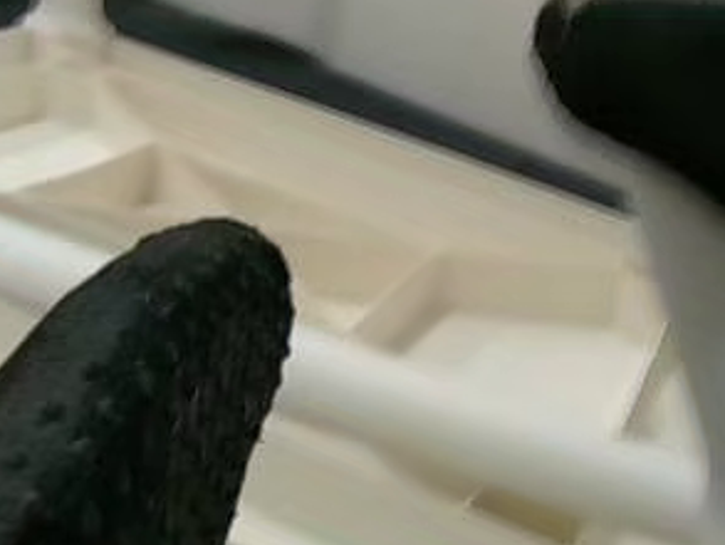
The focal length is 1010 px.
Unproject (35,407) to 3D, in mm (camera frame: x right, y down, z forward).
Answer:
(-20, 8, 69)

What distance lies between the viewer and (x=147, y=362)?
2.90 inches

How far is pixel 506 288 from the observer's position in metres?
0.508

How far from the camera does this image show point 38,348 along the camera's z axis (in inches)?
2.97

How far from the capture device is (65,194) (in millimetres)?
487

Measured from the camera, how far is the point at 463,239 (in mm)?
537

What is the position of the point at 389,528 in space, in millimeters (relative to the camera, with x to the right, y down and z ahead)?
(9, 71, 298)

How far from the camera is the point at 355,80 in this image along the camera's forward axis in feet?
2.636

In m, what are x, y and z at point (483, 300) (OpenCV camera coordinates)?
(0.061, 0.014, 0.508)

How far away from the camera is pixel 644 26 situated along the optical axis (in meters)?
0.135

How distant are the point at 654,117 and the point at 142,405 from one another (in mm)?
90

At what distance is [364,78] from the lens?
807mm

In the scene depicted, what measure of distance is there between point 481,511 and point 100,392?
265mm

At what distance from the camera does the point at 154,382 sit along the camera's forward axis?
73 mm
